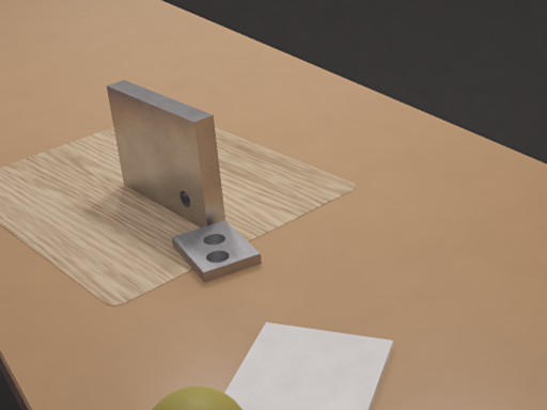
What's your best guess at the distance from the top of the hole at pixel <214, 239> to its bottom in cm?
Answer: Approximately 0.8 cm
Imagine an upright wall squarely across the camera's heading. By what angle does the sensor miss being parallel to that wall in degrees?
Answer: Approximately 28 deg
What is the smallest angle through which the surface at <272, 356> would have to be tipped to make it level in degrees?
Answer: Approximately 0 deg
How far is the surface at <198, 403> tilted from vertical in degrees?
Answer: Approximately 81 deg
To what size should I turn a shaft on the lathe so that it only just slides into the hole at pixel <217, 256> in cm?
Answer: Approximately 2.0 cm
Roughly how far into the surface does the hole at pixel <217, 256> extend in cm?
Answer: Approximately 0.8 cm
